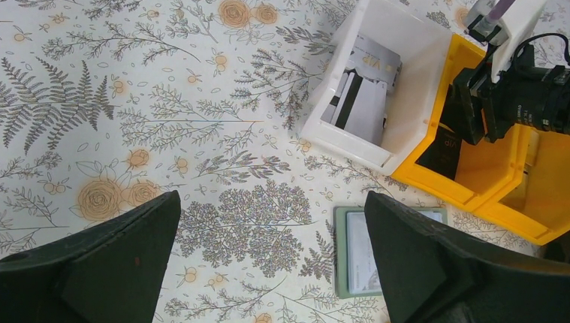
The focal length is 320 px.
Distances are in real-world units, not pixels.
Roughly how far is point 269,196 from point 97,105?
0.210 m

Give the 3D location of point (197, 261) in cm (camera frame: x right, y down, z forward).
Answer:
(-9.2, 10.5, 33.9)

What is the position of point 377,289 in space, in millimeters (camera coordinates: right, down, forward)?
(108, 150, 379)

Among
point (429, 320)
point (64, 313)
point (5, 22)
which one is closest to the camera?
point (64, 313)

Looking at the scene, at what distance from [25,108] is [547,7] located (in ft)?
2.558

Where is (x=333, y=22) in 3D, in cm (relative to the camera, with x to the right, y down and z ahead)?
(6.4, -18.7, 43.2)

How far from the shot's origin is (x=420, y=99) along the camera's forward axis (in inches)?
14.56

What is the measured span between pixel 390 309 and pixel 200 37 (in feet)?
1.168

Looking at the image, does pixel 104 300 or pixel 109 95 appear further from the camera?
pixel 109 95

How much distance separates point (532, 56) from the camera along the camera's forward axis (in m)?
0.322

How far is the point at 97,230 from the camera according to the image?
0.092m

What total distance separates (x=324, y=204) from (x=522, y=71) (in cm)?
24.2

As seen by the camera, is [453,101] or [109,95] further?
[453,101]

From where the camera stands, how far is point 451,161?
43.9 centimetres

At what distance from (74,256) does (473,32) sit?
1.110ft

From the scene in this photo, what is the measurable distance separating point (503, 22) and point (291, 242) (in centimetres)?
29.0

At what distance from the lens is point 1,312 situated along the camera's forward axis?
53 mm

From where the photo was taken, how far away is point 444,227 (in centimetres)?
10.1

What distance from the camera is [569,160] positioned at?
43.0 centimetres

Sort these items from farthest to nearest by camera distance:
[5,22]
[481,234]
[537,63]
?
[537,63] → [481,234] → [5,22]

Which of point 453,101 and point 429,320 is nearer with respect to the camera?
point 429,320

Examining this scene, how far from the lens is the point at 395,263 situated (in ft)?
0.378

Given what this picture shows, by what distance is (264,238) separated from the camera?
362 mm
